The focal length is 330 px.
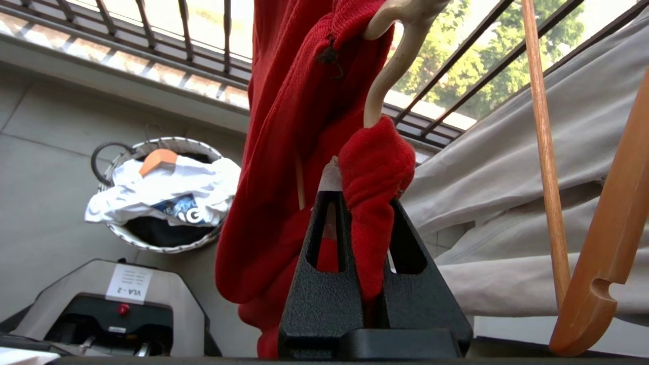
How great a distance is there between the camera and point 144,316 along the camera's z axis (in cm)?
89.6

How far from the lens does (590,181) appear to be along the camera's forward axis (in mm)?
374

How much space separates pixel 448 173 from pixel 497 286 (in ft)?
1.000

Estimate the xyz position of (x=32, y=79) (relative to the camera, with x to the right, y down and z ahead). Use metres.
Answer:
(-1.100, -0.395, 1.213)

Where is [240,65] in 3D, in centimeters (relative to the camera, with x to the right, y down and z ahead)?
(-28.3, -39.3, 107.7)

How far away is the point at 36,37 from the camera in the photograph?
1011 mm

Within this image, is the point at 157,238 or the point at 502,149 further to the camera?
the point at 157,238

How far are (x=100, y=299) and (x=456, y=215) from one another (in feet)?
3.064

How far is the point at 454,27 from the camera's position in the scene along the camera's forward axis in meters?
0.839

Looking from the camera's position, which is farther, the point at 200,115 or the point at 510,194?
the point at 200,115

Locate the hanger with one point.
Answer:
(390, 65)

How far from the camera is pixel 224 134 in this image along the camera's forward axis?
1305mm

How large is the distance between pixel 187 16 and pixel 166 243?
25.52 inches

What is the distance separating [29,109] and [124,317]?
2.911 ft

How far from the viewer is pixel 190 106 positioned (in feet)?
3.790

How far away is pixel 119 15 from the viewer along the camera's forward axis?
3.293ft

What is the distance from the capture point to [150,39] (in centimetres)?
102.0

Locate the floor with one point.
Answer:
(45, 152)
